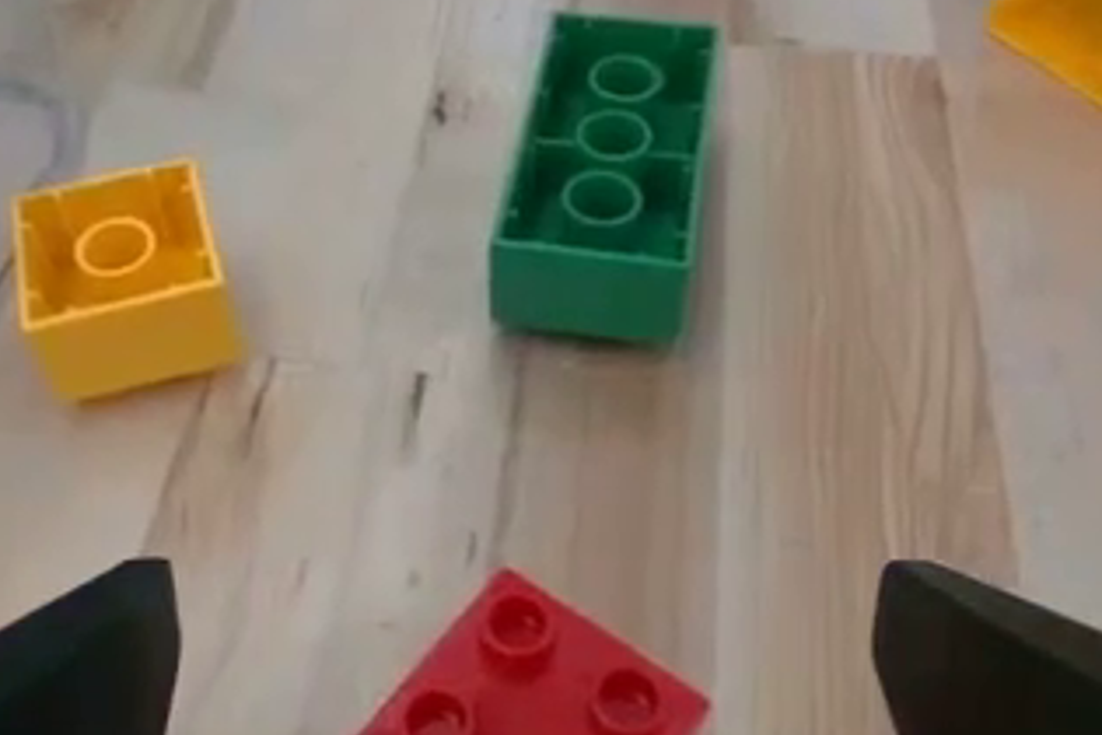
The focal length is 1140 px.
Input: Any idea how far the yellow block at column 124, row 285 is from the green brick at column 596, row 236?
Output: 78 millimeters
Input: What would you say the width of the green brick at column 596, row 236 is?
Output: 32 millimeters
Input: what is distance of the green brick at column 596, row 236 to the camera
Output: 186 millimeters
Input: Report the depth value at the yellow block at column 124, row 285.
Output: 186 millimeters
